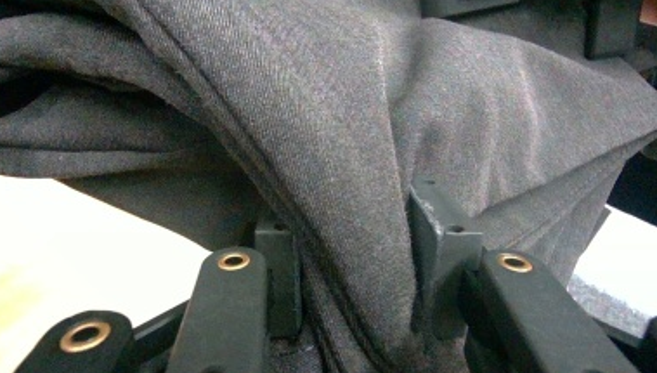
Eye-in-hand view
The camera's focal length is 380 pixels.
the surface at 271,189 or the surface at 631,9 farther away: the surface at 631,9
the surface at 92,120 observed depth: 9 cm
distance camera to the surface at 153,351: 6 cm
the surface at 139,151 z distance from camera: 10 cm
depth to the surface at 538,42: 17 cm
the surface at 448,349 observed depth: 8 cm
3D distance between the surface at 139,151 and the surface at 538,42: 17 cm
Euclidean the surface at 153,351–the surface at 271,189: 4 cm
